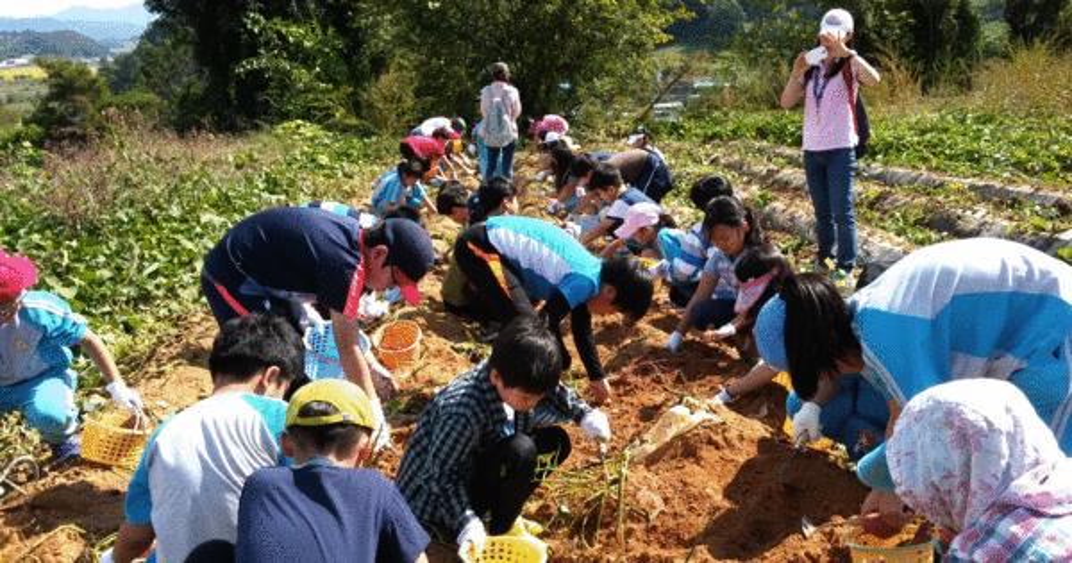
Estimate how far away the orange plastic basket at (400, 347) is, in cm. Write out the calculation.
Endpoints: (397, 320), (397, 368)
Physical size ~ 28.5 cm
Apparent size = 368 - 320 = 48 px
Focal length ~ 760 px
Depth = focal length * physical size / apparent size = 760 * 28.5 / 48 = 451.2 cm
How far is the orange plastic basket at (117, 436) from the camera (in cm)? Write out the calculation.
Endpoints: (80, 434), (151, 434)
Physical size ~ 30.7 cm
Apparent size = 151 - 80 = 71 px
Depth = focal length * physical size / apparent size = 760 * 30.7 / 71 = 328.6 cm
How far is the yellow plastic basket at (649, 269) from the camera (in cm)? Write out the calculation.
Endpoints: (639, 256), (658, 290)
Physical size ~ 27.6 cm
Apparent size = sqrt((658 - 639)**2 + (290 - 256)**2) = 39 px
Depth = focal length * physical size / apparent size = 760 * 27.6 / 39 = 537.8 cm
